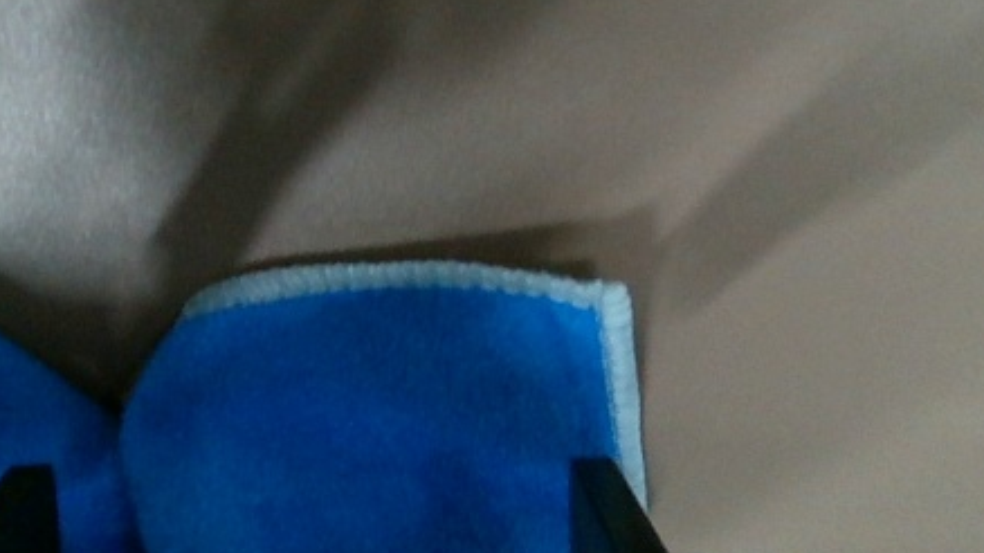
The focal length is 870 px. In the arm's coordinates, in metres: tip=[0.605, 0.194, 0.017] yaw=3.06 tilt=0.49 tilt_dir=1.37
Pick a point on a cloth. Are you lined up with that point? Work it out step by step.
Cloth: pixel (371, 482)
Where the gripper would land: (318, 473)
Offset right in the picture ≈ 0.010 m
Offset up in the picture ≈ 0.002 m
Picture right, in the arm's axes = (cos(yaw), sin(yaw)) = (cos(3.06), sin(3.06)) = (-0.997, 0.082)
Picture up, in the arm's axes = (-sin(yaw), cos(yaw)) = (-0.082, -0.997)
Move = offset right × picture right + offset up × picture up = 0.010 × (-0.997, 0.082) + 0.002 × (-0.082, -0.997) = (-0.010, -0.001) m
Target = tip + move = (0.605, 0.194) + (-0.010, -0.001) = (0.595, 0.193) m
Distance to move = √((-0.010)² + (-0.001)²) = 0.010 m
Lined up (within 0.02 m)? 0.010 < 0.02, so yes
